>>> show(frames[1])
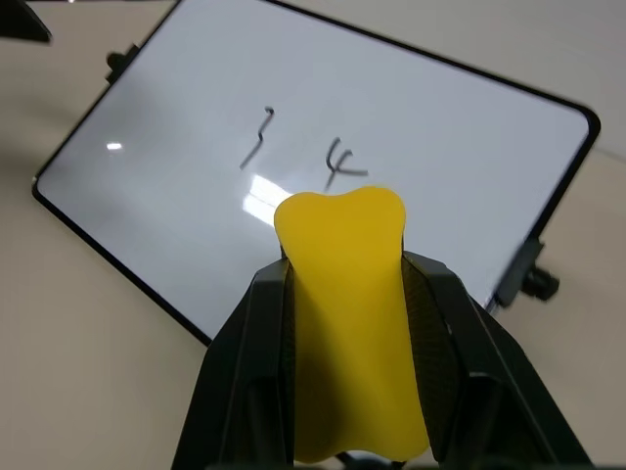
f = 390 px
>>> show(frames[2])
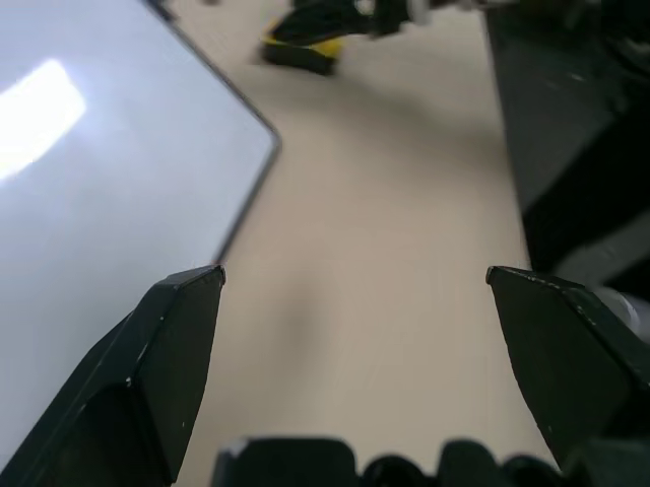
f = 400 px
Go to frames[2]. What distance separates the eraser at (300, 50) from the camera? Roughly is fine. 33 cm
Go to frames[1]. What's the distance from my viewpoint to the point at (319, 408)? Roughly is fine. 9 cm
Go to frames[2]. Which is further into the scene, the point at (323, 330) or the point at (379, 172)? the point at (379, 172)
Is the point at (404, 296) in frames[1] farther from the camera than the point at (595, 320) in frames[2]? yep
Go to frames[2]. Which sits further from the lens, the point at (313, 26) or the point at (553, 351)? the point at (313, 26)
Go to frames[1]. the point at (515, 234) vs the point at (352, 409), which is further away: the point at (515, 234)
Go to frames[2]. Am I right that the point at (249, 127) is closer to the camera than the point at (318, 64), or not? yep
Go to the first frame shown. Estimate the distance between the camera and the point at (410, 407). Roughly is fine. 9 cm
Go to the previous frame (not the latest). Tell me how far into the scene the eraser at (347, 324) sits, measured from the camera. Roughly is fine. 9 cm
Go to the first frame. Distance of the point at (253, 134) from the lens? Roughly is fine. 24 cm
